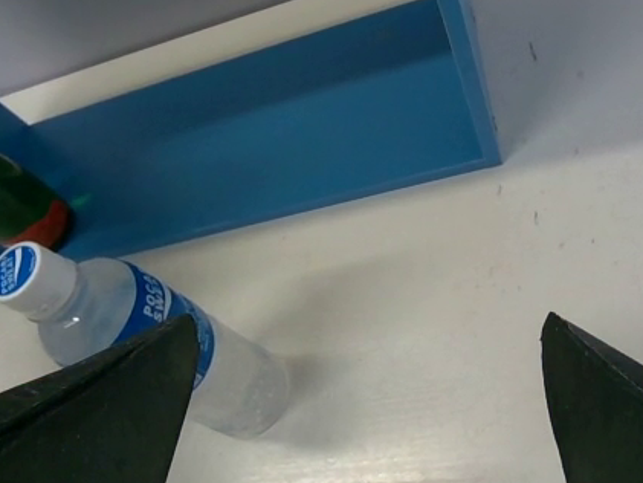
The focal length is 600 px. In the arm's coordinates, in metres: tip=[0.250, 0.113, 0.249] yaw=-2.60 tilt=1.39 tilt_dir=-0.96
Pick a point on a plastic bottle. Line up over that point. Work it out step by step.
Plastic bottle: pixel (95, 303)
Spot straight below the gripper: (520, 477)
Offset right in the image ≈ -0.163 m
Offset up in the image ≈ 0.059 m
Image right, in the arm's axes = (cos(yaw), sin(yaw)) = (cos(-2.60), sin(-2.60)) = (-0.857, -0.516)
Image up, in the arm's axes = (-sin(yaw), cos(yaw)) = (0.516, -0.857)
Move = offset right × image right + offset up × image up = -0.163 × (-0.857, -0.516) + 0.059 × (0.516, -0.857) = (0.170, 0.034) m
New position = tip + move = (0.250, 0.113) + (0.170, 0.034) = (0.420, 0.147) m
Length of the move = √(0.170² + 0.034²) = 0.173 m
Lined up to begin with (within 0.02 m)? 0.173 ≥ 0.02, so no
